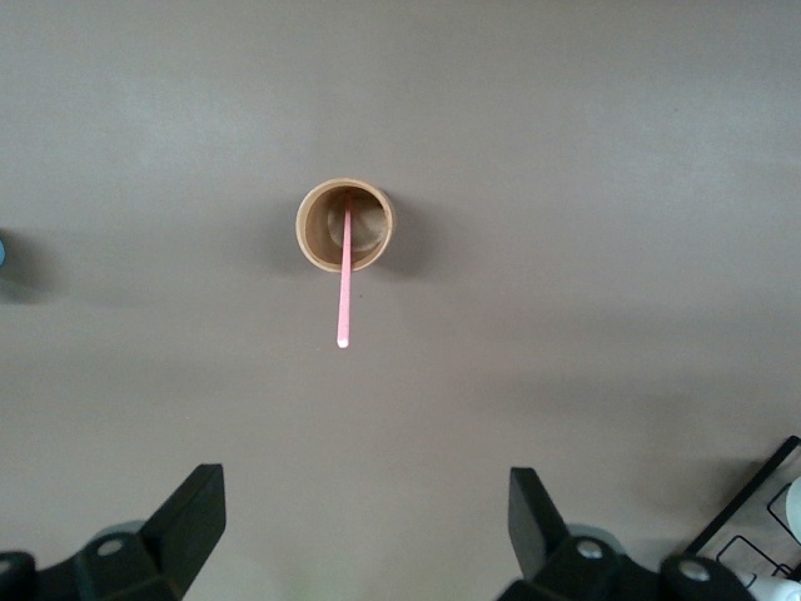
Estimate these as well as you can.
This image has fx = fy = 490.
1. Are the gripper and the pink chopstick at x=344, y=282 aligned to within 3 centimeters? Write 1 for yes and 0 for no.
0
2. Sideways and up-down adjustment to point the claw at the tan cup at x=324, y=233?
6.6 centimeters to the left and 9.1 centimeters up
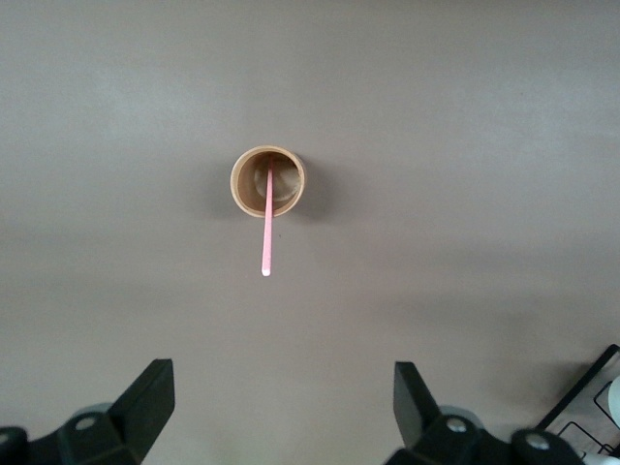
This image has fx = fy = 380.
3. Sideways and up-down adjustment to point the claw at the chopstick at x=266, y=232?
3.3 centimeters to the left and 3.6 centimeters up
